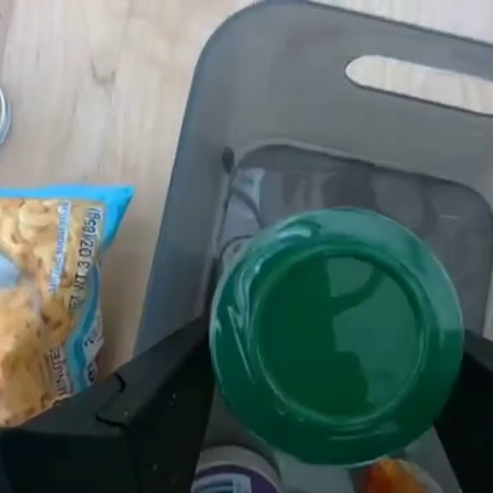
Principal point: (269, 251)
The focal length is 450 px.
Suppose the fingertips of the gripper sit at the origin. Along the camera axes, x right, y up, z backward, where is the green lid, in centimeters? (0.1, 0.5, 3.4)
